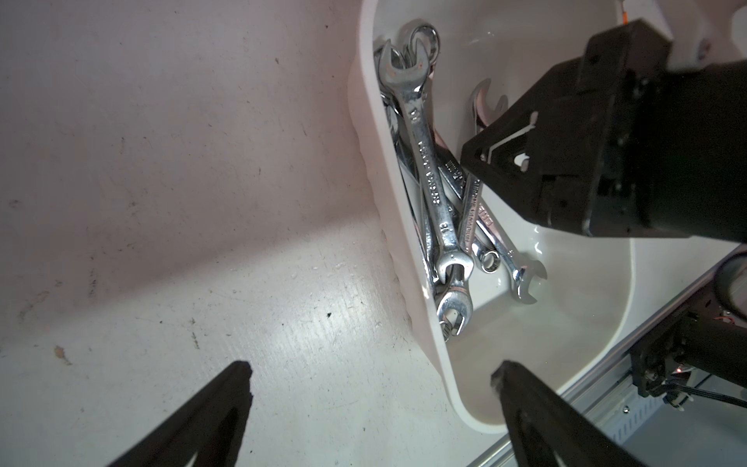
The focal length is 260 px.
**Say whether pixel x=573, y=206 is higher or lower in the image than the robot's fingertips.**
higher

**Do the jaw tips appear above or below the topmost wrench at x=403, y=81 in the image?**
below

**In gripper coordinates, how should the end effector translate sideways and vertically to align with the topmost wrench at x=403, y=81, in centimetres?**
right by 2 cm, up by 9 cm

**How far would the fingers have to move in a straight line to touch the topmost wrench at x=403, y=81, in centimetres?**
~15 cm

